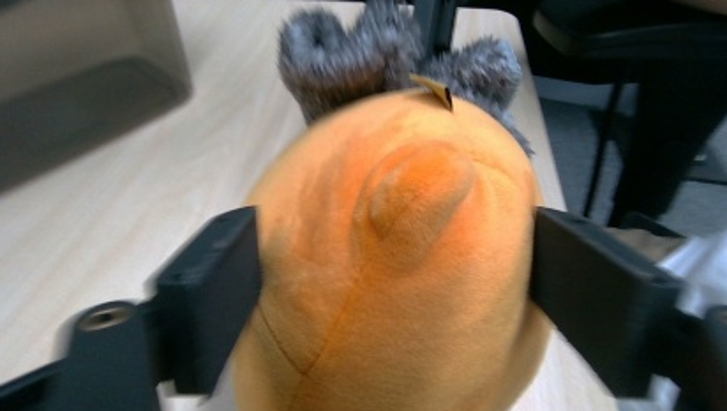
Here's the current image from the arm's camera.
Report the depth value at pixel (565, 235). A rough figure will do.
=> 8 centimetres
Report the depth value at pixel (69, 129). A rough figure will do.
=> 27 centimetres
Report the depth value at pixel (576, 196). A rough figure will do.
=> 113 centimetres
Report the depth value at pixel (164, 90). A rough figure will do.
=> 30 centimetres
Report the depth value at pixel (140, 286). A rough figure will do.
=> 20 centimetres
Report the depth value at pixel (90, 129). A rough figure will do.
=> 28 centimetres
